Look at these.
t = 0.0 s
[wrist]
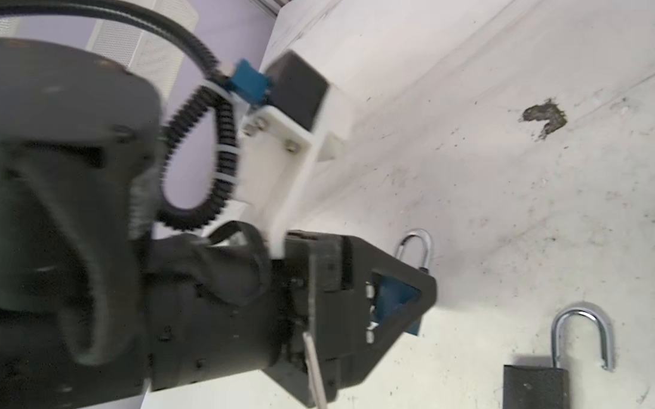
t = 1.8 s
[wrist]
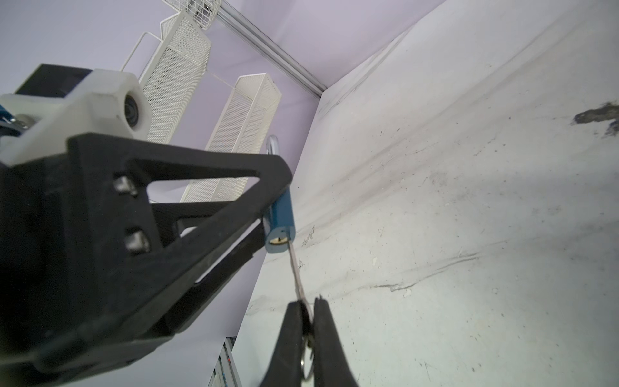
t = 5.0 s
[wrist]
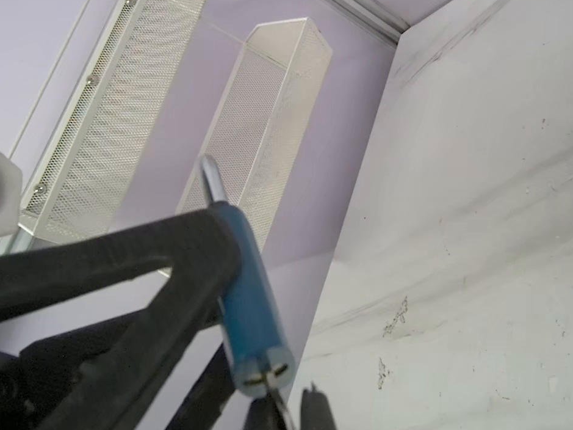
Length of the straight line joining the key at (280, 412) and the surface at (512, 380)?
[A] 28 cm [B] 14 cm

[A]

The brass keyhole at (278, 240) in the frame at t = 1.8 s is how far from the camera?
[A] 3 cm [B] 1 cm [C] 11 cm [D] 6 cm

[C]

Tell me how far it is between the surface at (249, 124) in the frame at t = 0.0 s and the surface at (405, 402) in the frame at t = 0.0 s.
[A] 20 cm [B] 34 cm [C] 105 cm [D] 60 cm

[A]

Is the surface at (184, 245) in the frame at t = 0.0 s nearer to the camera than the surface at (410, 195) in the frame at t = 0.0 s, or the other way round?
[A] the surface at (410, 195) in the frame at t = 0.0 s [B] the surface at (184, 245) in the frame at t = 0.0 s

[B]

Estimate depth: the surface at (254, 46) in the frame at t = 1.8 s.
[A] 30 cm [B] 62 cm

[B]

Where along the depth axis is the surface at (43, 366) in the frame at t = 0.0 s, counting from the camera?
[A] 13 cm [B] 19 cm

[A]

